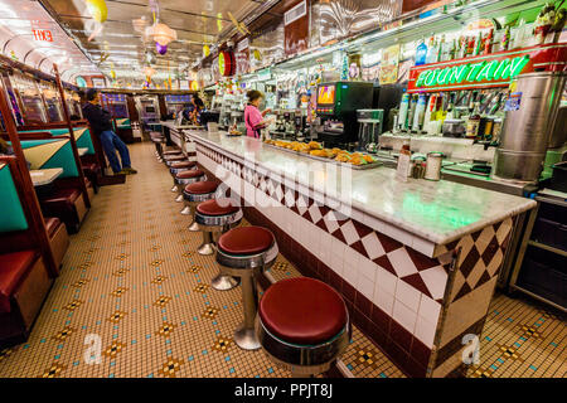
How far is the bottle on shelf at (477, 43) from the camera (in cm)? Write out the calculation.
Edge pixels: (480, 31), (475, 55)
Real size ≈ 25.2 cm
Size in the image = √((480 - 475)² + (55 - 31)²) = 25 px
Focal length ≈ 260 px
Depth = focal length · real size / size in the image = 260 · 25.2 / 25 = 262.1 cm
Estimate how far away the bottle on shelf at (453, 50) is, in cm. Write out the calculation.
Edge pixels: (455, 38), (450, 59)
Real size ≈ 23.9 cm
Size in the image = √((455 - 450)² + (59 - 38)²) = 22 px
Depth = focal length · real size / size in the image = 260 · 23.9 / 22 = 282.5 cm
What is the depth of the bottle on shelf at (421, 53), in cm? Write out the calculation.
Edge pixels: (423, 40), (419, 65)
Real size ≈ 30.7 cm
Size in the image = √((423 - 419)² + (65 - 40)²) = 25 px
Depth = focal length · real size / size in the image = 260 · 30.7 / 25 = 319.3 cm
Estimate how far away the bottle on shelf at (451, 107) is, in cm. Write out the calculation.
Edge pixels: (451, 93), (450, 118)
Real size ≈ 28.2 cm
Size in the image = √((451 - 450)² + (118 - 93)²) = 25 px
Depth = focal length · real size / size in the image = 260 · 28.2 / 25 = 293.3 cm
